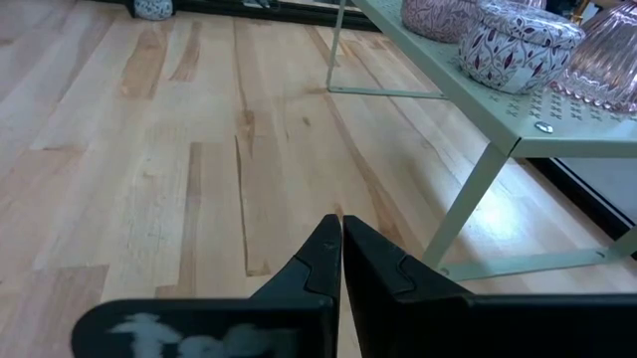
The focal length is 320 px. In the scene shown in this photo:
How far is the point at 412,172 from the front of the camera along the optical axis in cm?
34.8

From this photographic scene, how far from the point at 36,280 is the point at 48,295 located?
0.014 metres

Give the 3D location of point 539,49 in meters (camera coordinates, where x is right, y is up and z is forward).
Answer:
(0.119, 0.068, 0.171)

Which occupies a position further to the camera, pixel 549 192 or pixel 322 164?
pixel 549 192

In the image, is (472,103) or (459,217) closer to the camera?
(472,103)

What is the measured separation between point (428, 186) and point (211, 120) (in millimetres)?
242

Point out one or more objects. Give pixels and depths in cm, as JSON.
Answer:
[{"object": "white patterned jar", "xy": [518, 40], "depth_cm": 17.1}]

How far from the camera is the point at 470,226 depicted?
0.303 metres

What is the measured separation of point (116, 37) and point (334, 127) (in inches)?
13.87

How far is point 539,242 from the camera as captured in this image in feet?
1.000

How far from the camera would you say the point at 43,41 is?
416mm

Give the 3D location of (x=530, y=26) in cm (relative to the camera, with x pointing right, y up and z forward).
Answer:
(11.2, 7.9, 16.8)

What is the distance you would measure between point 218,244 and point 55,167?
0.515 ft

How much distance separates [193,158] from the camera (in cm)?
30.2

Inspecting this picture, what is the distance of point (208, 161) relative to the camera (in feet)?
0.994

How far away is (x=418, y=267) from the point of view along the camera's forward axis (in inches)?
2.75

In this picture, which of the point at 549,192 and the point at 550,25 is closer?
the point at 550,25

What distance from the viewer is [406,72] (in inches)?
22.08
